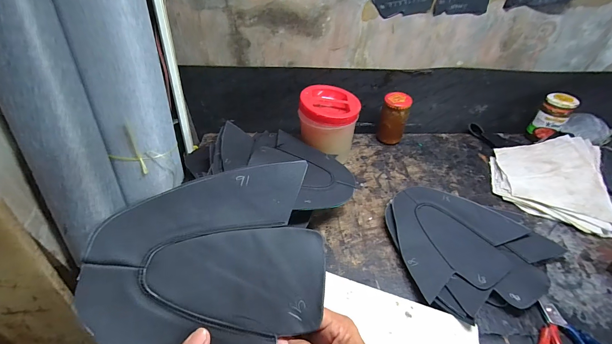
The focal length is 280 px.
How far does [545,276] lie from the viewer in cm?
42.2

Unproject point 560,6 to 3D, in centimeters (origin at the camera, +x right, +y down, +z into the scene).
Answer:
(50.3, -32.8, 55.5)

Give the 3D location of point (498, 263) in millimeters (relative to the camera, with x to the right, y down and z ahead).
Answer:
(295, 141, 430)

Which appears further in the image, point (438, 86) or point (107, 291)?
point (438, 86)

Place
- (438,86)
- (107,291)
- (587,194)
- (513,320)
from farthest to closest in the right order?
1. (438,86)
2. (587,194)
3. (513,320)
4. (107,291)

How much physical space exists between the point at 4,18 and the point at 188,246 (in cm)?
38.5

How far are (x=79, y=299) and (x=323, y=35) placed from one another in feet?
1.974

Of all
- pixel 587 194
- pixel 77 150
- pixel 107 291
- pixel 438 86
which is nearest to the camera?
pixel 107 291

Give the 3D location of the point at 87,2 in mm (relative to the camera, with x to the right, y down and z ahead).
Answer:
(-303, -236, 389)

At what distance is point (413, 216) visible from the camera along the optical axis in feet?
1.597

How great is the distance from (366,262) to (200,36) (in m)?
0.585

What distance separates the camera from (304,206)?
1.469 ft

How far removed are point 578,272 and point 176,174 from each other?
2.349 feet

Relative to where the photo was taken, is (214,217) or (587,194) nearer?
(214,217)

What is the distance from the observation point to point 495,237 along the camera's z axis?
0.464 metres

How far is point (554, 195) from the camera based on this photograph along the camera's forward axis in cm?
53.6

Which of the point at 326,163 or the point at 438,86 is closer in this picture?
the point at 326,163

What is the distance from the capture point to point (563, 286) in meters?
0.427

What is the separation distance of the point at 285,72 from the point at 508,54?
50.4cm

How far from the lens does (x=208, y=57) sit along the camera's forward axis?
2.149 feet

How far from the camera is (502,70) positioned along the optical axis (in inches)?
25.48

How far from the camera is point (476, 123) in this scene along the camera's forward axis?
74.3cm

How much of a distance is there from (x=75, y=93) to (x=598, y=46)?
1.008 metres
